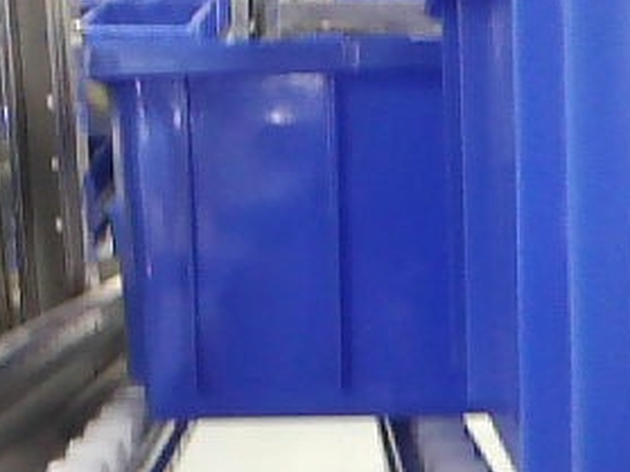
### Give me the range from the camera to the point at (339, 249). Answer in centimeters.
approx. 53.0 centimeters

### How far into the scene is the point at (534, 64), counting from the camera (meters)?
approx. 0.274 meters

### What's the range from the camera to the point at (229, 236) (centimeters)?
approx. 50.7 centimeters

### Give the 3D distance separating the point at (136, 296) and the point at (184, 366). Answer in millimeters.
approx. 41 millimeters

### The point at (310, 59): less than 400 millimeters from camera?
nope

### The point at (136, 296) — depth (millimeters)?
approx. 525 millimeters

